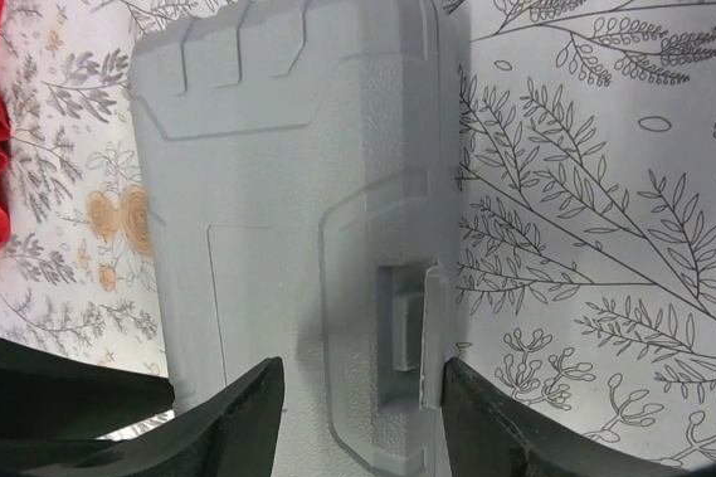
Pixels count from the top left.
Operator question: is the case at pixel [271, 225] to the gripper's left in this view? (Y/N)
Y.
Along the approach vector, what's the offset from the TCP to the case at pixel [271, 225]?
3.5 cm.
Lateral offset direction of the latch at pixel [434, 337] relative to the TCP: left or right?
Right.
